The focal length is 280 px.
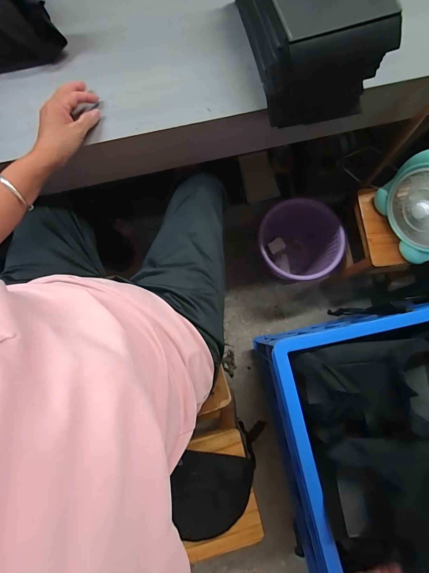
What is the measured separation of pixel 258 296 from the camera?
1137 mm

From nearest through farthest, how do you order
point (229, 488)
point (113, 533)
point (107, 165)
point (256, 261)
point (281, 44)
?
point (113, 533) → point (281, 44) → point (107, 165) → point (229, 488) → point (256, 261)

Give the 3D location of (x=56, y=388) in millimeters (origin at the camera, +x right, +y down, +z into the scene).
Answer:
(-116, 72, 219)

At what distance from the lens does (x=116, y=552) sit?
16.7cm

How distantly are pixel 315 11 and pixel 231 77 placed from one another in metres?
0.170

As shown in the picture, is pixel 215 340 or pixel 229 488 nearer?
pixel 215 340

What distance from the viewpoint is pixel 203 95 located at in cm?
46.3

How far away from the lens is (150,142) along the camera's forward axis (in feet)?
1.582

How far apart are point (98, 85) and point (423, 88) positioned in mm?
609

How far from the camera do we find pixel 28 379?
21.3 cm

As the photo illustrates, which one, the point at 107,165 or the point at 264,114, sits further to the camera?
the point at 107,165

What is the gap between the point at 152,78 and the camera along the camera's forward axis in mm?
481

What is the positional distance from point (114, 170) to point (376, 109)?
538mm

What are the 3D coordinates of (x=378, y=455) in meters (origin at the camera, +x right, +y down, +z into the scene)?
(0.283, 0.284, 0.505)

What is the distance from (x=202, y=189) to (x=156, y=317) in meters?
0.275

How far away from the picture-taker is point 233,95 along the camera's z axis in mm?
464

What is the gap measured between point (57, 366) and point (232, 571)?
1146 mm

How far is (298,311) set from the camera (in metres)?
1.118

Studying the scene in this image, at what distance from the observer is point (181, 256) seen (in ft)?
1.707

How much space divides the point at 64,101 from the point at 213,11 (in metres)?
0.346

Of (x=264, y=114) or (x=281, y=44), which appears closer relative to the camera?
(x=281, y=44)

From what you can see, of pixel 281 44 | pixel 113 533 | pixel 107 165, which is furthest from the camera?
pixel 107 165

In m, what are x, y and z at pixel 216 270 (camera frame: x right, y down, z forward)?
(0.004, -0.036, 0.525)
